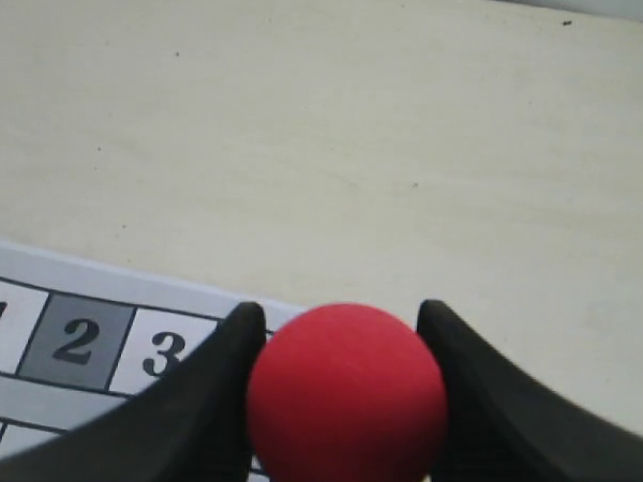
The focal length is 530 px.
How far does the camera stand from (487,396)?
78mm

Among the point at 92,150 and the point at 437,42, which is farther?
the point at 437,42

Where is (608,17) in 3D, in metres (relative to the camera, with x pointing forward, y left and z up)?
(0.388, -0.213, 0.166)

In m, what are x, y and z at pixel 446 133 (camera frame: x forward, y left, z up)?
(0.343, -0.082, 0.071)

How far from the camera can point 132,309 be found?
29.1cm

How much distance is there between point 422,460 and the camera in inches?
3.66

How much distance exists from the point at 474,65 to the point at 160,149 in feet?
0.721

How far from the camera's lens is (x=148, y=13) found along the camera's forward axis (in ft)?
1.194

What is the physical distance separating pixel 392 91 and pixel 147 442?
0.323 m

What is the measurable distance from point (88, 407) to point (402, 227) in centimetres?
19.5

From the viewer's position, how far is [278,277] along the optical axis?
11.87 inches

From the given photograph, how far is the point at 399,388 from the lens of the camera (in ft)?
0.298

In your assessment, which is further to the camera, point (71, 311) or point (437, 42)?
point (437, 42)

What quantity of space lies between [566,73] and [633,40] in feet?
0.214

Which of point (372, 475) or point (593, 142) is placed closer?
point (372, 475)

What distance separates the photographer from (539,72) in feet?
1.198

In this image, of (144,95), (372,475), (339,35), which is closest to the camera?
(372,475)

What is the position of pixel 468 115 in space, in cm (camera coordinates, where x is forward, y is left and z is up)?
(34.9, -9.8, 8.4)

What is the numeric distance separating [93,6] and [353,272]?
0.259m

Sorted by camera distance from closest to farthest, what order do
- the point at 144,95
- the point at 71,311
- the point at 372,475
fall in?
the point at 372,475 < the point at 71,311 < the point at 144,95

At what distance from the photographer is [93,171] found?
0.318 metres

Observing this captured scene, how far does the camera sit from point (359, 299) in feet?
0.983

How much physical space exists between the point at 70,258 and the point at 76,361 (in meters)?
0.057
